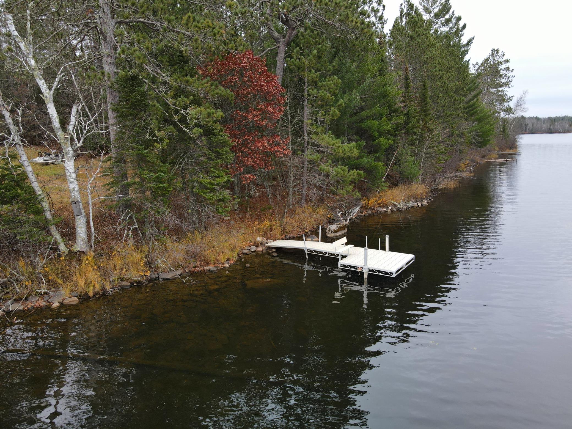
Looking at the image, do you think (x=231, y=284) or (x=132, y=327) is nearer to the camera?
(x=132, y=327)

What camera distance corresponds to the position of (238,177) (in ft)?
63.2

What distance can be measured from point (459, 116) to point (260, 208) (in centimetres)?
2856

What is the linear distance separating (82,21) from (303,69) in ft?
33.9

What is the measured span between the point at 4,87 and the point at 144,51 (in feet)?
64.5

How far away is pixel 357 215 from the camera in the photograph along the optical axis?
82.0ft

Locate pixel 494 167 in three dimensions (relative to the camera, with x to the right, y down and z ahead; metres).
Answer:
(30.89, -6.89, 51.53)

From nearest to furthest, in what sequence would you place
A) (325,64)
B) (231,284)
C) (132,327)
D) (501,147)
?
(132,327)
(231,284)
(325,64)
(501,147)

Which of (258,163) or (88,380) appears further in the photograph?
(258,163)

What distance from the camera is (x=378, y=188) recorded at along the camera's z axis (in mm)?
26141

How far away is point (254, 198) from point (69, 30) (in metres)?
12.9

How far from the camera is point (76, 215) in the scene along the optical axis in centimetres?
1191

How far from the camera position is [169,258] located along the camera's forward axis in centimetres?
1369

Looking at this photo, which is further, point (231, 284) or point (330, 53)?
point (330, 53)

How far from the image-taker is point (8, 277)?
35.7 ft

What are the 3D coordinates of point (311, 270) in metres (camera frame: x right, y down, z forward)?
(1.05, 2.33, 14.60)

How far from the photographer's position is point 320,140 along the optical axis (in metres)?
19.1

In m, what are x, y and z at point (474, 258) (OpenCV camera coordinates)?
(8.31, 1.92, 15.34)

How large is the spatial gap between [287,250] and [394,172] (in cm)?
1658

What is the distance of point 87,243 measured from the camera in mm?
12508

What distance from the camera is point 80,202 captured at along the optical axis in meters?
12.0

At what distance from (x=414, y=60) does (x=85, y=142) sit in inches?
1038

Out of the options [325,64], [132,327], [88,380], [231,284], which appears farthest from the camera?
[325,64]
